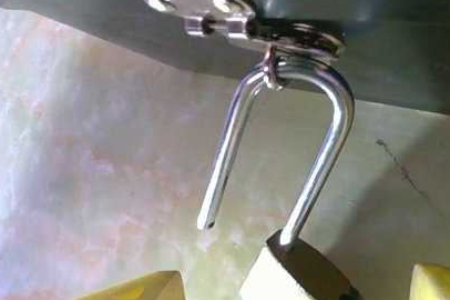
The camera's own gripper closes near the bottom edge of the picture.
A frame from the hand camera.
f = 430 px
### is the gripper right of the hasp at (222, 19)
Yep

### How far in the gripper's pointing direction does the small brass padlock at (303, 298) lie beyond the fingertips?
Counting only the direction the gripper points, the small brass padlock at (303, 298) is ahead of the jaw tips by 0.8 cm.

